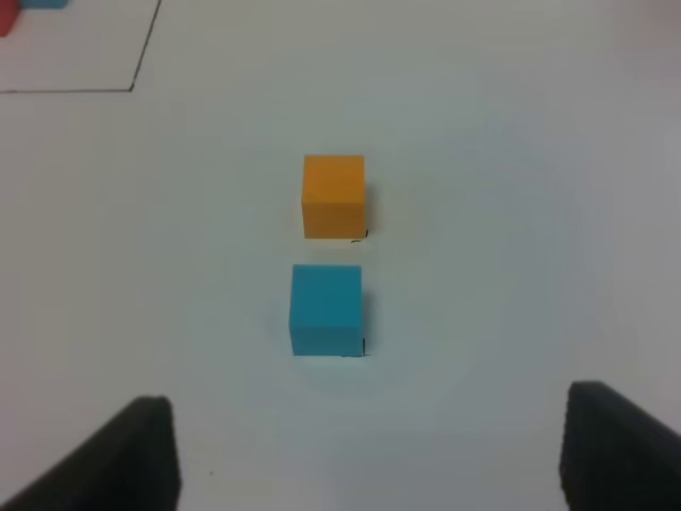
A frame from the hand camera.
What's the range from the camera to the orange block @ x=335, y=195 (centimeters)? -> Approx. 41.3 centimeters
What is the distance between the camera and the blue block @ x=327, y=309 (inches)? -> Approx. 14.5 inches
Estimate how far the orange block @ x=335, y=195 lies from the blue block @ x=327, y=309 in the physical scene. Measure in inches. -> Approx. 3.3 inches
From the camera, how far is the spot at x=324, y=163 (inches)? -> Approx. 16.9 inches
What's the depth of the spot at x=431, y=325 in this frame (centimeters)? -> Approx. 40.7 centimeters
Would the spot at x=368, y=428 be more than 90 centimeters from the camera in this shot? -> No
